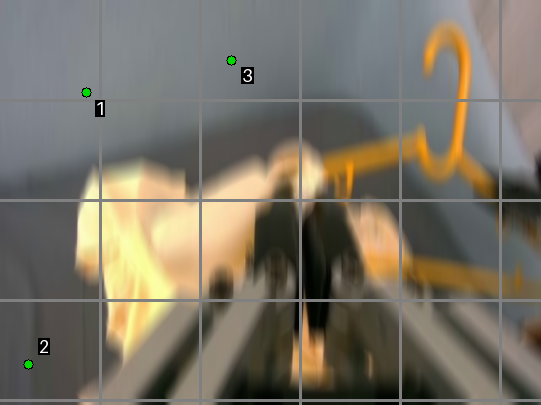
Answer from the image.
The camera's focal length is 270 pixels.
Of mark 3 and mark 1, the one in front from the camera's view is mark 1.
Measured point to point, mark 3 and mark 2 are 21.1 in apart.
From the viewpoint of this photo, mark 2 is 15.1 in away.
